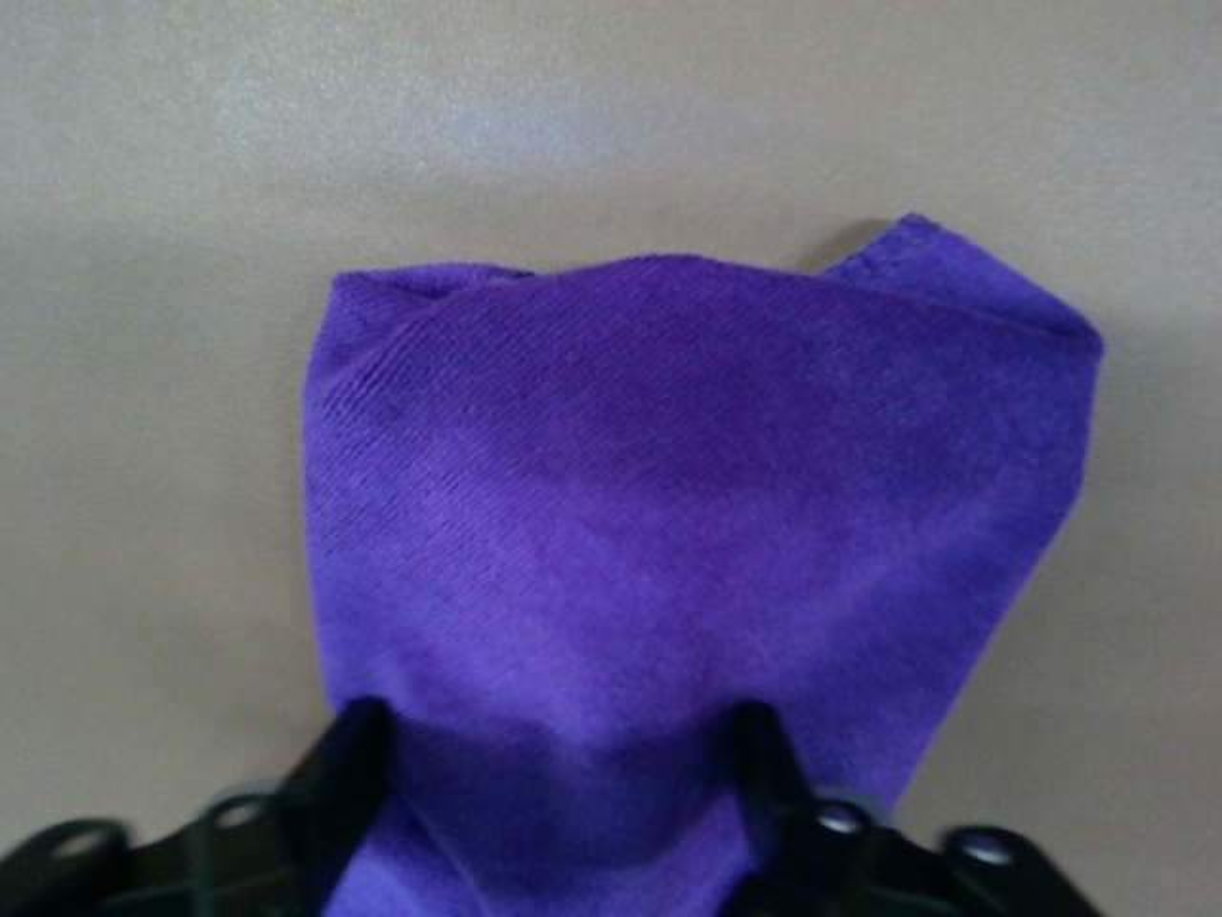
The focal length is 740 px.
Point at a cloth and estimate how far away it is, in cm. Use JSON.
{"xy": [707, 480], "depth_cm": 12.1}
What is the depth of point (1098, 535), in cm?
14.2
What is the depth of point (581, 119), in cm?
12.5
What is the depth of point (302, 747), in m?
0.165
